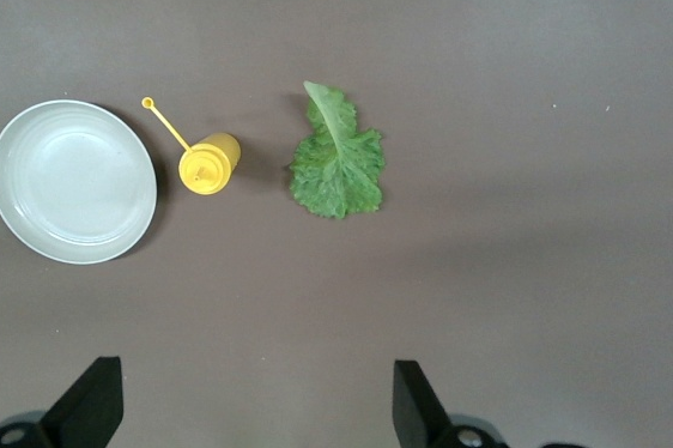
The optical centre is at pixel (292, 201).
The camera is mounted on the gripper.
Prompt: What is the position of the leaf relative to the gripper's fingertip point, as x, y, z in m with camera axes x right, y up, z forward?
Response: (0.066, 0.105, 0.379)

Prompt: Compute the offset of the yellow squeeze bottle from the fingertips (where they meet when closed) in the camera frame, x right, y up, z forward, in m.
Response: (-0.064, 0.094, 0.252)

